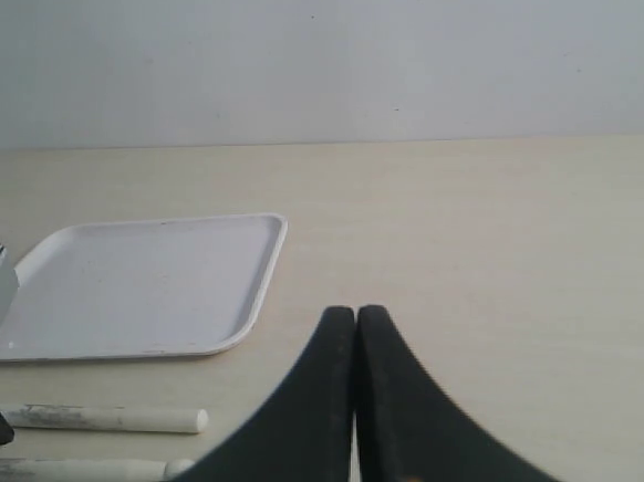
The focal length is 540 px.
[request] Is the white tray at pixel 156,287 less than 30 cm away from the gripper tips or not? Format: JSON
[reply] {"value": false}
